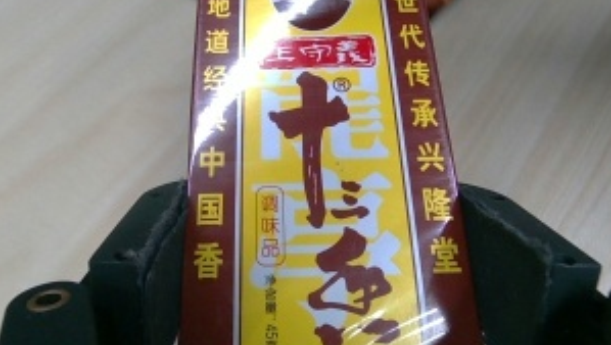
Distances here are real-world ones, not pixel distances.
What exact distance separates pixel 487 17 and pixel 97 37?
0.604 ft

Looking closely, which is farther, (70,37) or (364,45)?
(70,37)

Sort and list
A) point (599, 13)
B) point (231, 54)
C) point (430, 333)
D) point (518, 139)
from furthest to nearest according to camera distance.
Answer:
point (599, 13), point (518, 139), point (231, 54), point (430, 333)

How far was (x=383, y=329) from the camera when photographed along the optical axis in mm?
83

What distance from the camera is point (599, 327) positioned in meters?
0.069

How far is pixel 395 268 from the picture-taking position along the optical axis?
0.087 metres

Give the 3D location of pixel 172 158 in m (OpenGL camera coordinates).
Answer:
(-0.054, 0.006, -0.178)

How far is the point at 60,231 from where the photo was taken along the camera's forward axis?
164 mm

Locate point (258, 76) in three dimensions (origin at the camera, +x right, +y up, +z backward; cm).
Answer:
(-1.1, 2.2, -10.2)

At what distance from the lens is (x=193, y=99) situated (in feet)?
0.326

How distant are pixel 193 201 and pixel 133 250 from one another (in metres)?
0.024

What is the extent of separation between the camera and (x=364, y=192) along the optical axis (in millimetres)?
92

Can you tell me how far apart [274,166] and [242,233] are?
1.6cm

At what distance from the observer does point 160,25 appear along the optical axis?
0.700 ft

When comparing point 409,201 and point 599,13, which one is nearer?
point 409,201

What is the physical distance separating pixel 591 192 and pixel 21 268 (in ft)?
0.692

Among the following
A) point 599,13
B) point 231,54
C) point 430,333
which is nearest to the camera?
point 430,333

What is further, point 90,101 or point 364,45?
point 90,101

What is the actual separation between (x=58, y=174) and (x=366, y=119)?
139 mm

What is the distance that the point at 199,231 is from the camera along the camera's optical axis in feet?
0.292

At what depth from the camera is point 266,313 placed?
84 millimetres

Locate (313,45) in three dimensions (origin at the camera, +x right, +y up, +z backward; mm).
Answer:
(2, 30, -106)
